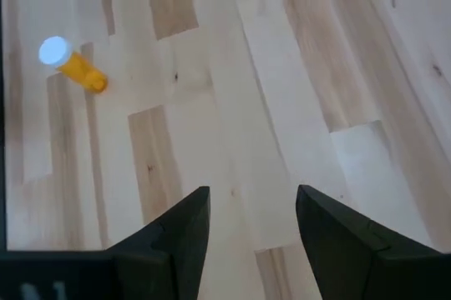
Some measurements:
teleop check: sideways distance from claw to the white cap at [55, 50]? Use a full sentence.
The off-center distance of the white cap at [55, 50] from the gripper centerline is 15.6 cm to the left.
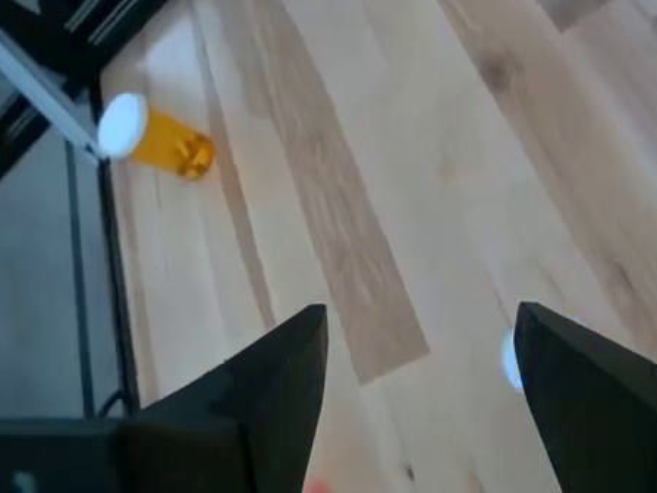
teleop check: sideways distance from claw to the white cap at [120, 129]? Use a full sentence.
The off-center distance of the white cap at [120, 129] from the gripper centerline is 18.6 cm to the left.
